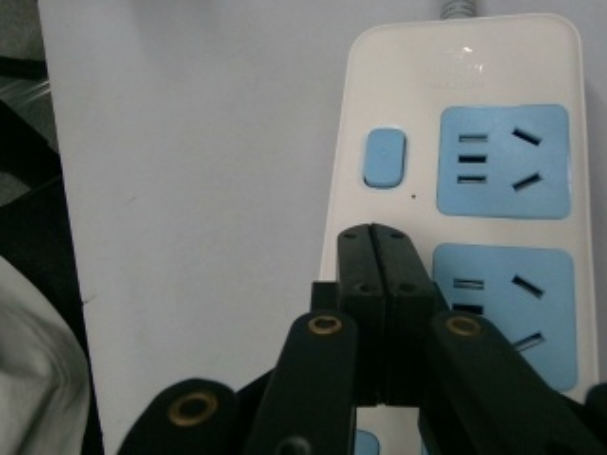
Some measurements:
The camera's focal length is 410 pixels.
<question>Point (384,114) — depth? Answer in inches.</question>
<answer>Around 5.0 inches</answer>
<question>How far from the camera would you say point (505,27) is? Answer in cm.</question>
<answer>Around 12.3 centimetres</answer>
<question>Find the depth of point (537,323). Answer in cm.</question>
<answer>Around 9.6 centimetres</answer>
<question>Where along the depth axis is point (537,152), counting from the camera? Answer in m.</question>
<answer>Around 0.108 metres</answer>
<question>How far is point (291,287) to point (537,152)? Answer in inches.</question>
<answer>Around 3.5 inches</answer>
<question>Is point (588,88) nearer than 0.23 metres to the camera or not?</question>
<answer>Yep</answer>
